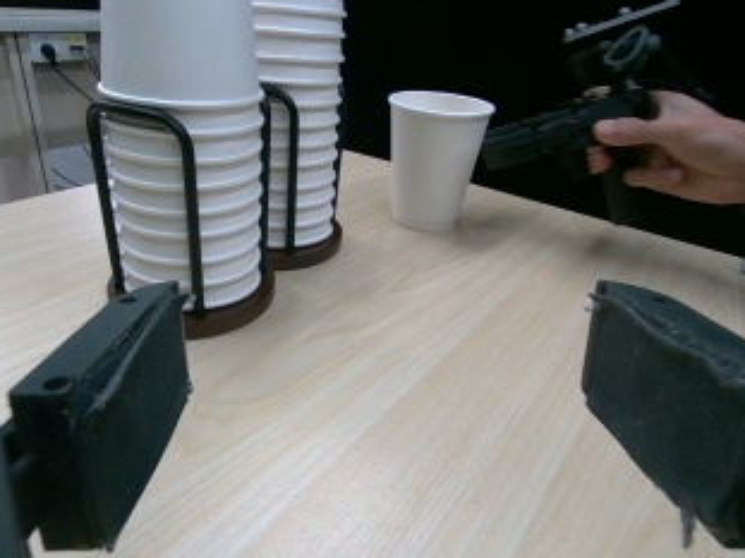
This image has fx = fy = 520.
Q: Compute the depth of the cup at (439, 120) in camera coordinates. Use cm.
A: The cup at (439, 120) sits about 40.8 centimetres away.
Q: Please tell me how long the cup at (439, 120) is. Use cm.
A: Somewhere around 12.5 centimetres.
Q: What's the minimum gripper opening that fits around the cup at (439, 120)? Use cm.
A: Just about 7.1 centimetres.
